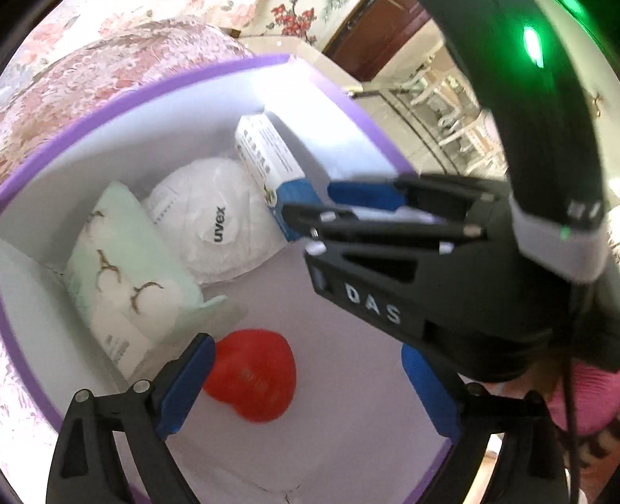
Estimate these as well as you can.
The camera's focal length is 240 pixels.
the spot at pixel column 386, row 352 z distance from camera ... 25 centimetres
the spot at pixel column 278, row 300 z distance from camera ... 22 centimetres
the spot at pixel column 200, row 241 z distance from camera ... 18 centimetres
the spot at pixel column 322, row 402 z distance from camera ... 21 centimetres
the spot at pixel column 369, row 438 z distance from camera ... 21 centimetres
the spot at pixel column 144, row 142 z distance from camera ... 17 centimetres
